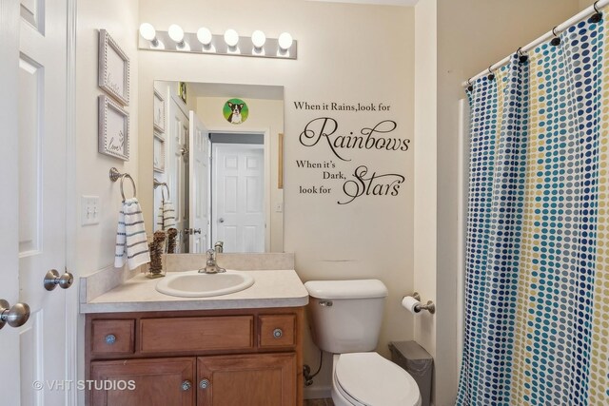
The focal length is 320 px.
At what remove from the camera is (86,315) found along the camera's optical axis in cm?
130

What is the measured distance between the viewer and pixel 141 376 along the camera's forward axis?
132 cm

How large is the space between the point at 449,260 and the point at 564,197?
67 cm

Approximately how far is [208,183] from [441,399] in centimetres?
181

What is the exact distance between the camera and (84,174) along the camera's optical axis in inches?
50.8

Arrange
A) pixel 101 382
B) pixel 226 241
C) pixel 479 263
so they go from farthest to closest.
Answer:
1. pixel 226 241
2. pixel 479 263
3. pixel 101 382

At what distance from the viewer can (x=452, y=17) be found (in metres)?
1.76

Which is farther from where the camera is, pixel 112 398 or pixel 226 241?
pixel 226 241

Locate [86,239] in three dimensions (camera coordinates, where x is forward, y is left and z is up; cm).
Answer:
(131, 91, -15)

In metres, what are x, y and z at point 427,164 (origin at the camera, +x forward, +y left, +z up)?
(1.87, -0.73, 0.23)

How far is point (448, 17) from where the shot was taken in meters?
1.76

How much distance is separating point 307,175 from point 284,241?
1.42 ft

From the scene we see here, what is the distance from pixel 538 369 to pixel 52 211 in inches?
78.6

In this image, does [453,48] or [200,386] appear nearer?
[200,386]

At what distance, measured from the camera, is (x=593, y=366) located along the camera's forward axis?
106 cm

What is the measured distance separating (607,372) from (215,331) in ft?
4.59

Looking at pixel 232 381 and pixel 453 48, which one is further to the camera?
pixel 453 48

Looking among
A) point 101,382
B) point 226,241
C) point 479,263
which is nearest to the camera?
point 101,382

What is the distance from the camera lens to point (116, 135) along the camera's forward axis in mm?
1540

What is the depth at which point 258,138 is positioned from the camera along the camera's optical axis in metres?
1.93

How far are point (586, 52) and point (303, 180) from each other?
4.53ft

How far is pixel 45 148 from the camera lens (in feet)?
3.46

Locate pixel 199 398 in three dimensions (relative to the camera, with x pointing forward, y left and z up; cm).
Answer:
(135, 45, -84)
